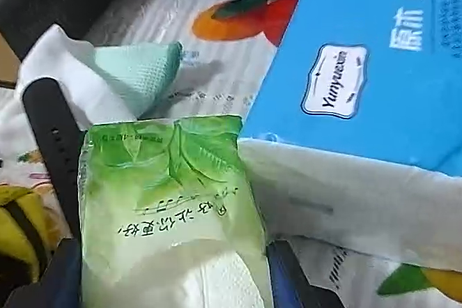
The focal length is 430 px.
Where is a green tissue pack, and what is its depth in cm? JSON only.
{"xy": [175, 277], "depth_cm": 10.0}
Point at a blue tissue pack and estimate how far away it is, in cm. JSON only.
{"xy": [388, 136], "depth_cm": 10.0}
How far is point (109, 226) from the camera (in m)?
0.112
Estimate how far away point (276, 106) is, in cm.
11.9
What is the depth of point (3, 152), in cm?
20.3
